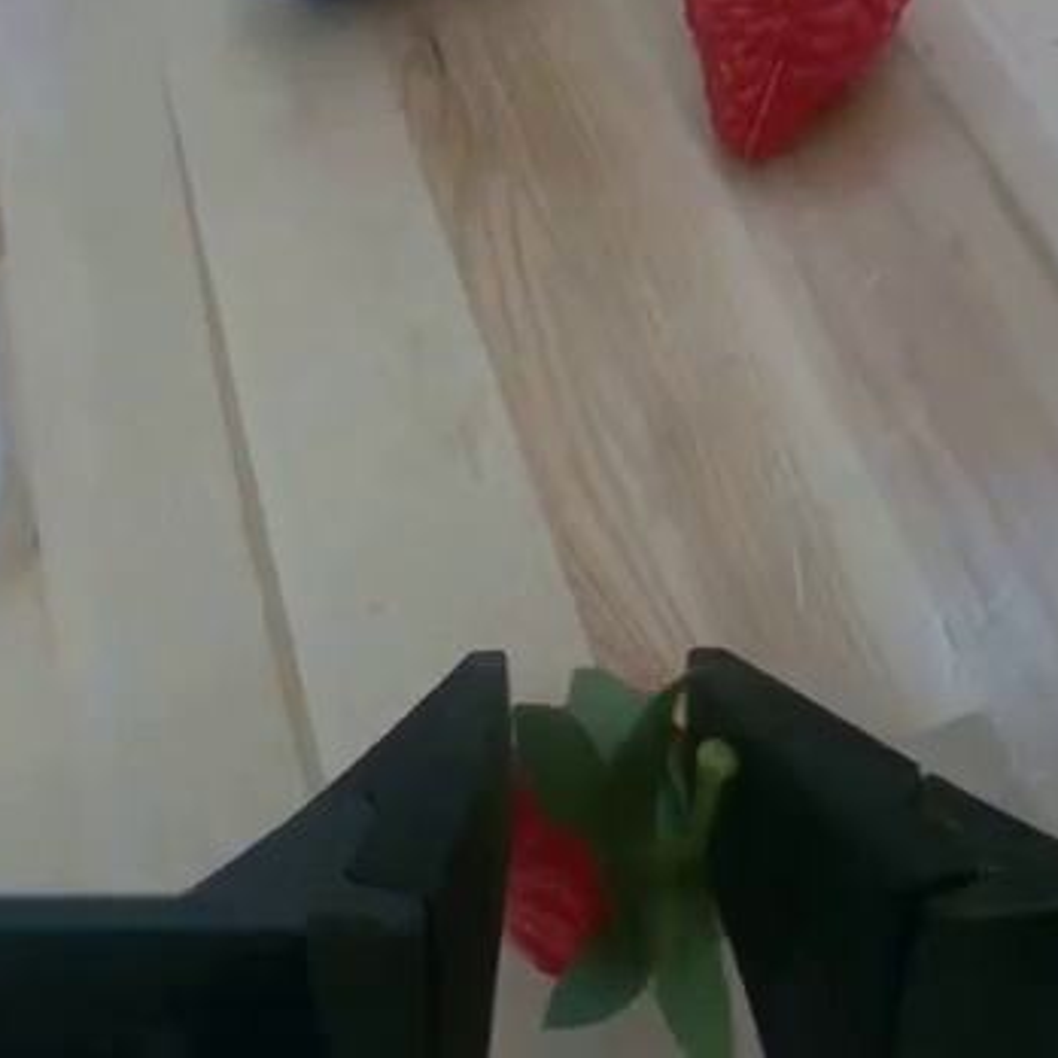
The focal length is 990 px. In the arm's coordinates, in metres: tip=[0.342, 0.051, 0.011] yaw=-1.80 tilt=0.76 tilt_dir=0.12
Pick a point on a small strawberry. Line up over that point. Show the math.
Small strawberry: pixel (576, 874)
Going straight down, the gripper lands at: (621, 697)
Offset right in the picture ~ -0.005 m
Offset up in the picture ~ -0.020 m
Picture right, in the arm's axes = (cos(yaw), sin(yaw)) = (cos(-1.80), sin(-1.80)) = (-0.227, -0.974)
Picture up, in the arm's axes = (-sin(yaw), cos(yaw)) = (0.974, -0.227)
Move = offset right * picture right + offset up * picture up = -0.005 * (-0.227, -0.974) + (-0.020) * (0.974, -0.227) = (-0.018, 0.009) m
Target = tip + move = (0.342, 0.051) + (-0.018, 0.009) = (0.324, 0.060) m
Distance to move = sqrt((-0.018)**2 + 0.009**2) = 0.02012 m
Lined up before the move (within 0.02 m)? 0.02012 >= 0.02, so no
